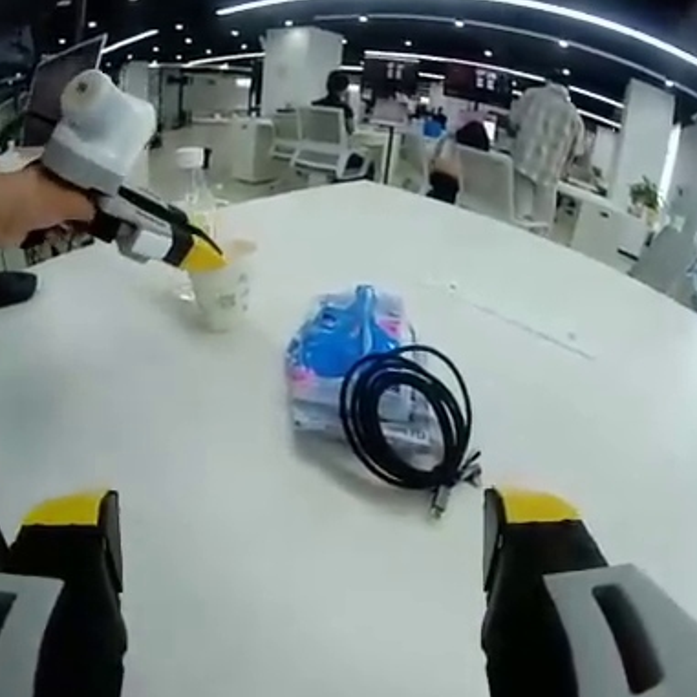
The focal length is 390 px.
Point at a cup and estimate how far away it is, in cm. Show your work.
Position in the image: (222, 289)
Edges: (190, 281), (250, 287)
Apparent size = sqrt((250 - 190)^2 + (287 - 281)^2) = 60 px
Real size ≈ 6.3 cm
Distance = focal length * real size / apparent size = 390 * 6.3 / 60 = 41.0 cm
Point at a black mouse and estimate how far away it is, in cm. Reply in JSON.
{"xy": [2, 289], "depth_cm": 40.5}
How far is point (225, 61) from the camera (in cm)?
487.1
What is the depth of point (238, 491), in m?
0.246
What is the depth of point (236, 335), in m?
0.402
